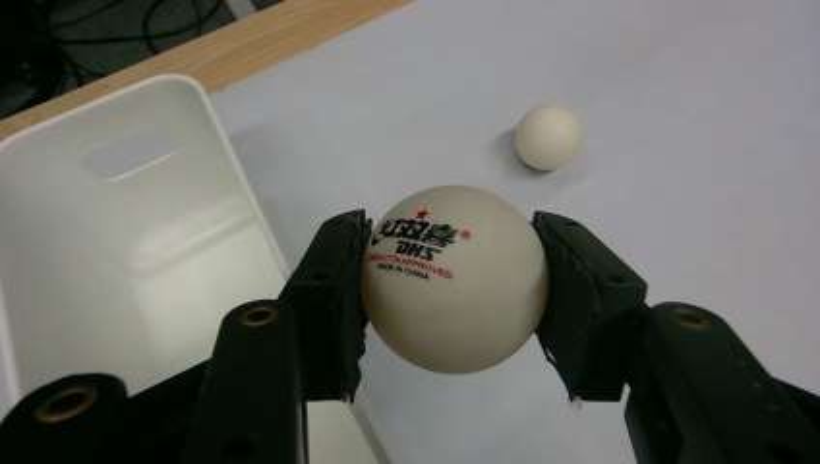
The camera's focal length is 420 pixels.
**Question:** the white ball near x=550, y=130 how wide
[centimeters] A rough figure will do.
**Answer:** 4 centimeters.

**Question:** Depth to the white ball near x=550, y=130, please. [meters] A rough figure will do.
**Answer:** 0.24 meters.

